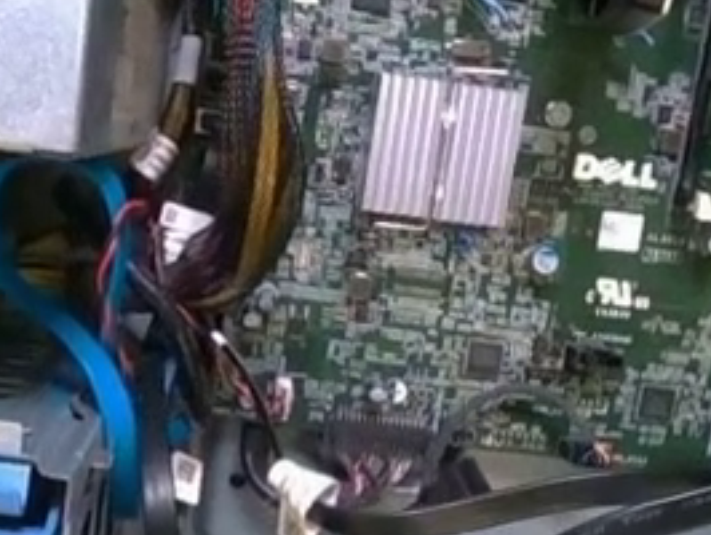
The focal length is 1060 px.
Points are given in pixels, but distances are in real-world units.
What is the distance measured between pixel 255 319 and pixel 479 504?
0.282ft

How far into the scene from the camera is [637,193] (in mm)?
334

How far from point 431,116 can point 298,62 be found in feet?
0.14

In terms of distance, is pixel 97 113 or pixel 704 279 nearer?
pixel 97 113

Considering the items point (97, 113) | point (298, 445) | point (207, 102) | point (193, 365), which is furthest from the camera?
point (298, 445)

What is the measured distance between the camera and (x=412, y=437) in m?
0.33

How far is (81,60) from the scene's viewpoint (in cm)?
17.4

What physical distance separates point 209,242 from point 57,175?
0.135 ft

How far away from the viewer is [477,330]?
1.098ft

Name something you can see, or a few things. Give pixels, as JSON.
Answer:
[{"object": "dark disk wire", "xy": [586, 533]}]

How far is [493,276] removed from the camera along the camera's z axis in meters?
0.33

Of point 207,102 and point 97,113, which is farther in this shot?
point 207,102

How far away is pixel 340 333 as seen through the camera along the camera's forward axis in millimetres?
330

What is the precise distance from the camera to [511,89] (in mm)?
318

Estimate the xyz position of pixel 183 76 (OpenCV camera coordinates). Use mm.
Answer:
(-52, -56, 315)

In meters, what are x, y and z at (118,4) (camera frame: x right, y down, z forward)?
(-0.046, -0.051, 0.206)

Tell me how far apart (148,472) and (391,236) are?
0.409 ft

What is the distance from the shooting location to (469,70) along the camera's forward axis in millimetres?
317
